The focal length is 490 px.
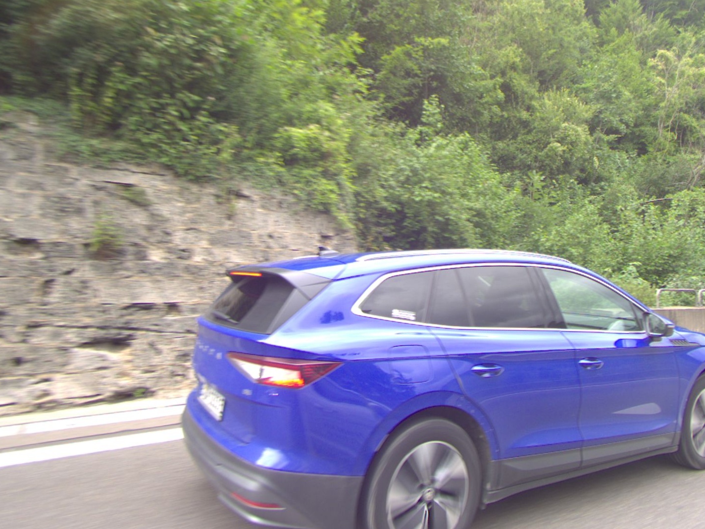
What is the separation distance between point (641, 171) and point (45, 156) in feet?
111

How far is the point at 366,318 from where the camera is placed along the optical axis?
2471mm

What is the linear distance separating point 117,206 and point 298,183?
262 centimetres

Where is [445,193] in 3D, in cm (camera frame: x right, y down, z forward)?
(191, -139, 998)

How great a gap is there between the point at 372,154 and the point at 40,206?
5286mm

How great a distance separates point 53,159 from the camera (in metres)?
5.88

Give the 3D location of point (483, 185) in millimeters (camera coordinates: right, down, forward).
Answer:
(3407, -1967, 12672)

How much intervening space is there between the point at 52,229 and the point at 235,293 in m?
4.54

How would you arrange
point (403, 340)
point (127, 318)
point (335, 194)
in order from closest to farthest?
point (127, 318) < point (403, 340) < point (335, 194)

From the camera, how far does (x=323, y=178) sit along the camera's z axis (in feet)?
25.5

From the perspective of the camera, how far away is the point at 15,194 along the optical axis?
558 centimetres

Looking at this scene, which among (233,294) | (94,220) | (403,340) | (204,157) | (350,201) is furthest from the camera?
(350,201)

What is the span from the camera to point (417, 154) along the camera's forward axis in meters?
10.1

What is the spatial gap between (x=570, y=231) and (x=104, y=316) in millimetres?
14897

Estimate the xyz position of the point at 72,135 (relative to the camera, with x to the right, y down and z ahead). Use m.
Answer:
(-3.50, -1.54, 6.08)

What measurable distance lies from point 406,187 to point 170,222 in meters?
5.14

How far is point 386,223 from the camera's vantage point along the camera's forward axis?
33.1 feet

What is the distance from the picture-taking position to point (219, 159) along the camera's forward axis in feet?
23.1

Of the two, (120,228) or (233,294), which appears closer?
(233,294)

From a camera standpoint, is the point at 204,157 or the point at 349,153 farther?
the point at 349,153

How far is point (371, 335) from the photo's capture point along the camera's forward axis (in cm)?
248

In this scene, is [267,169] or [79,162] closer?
[79,162]

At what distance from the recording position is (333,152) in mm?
7908
